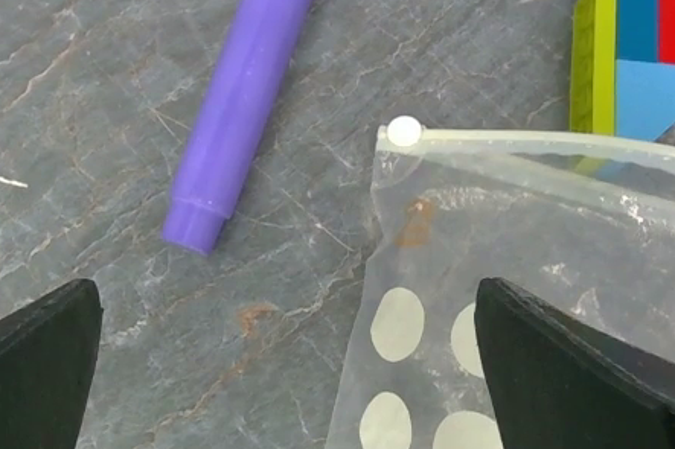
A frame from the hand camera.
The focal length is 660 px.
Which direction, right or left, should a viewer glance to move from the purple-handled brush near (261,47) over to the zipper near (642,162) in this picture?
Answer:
Right.
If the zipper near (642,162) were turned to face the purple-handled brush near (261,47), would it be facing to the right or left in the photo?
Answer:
Left.
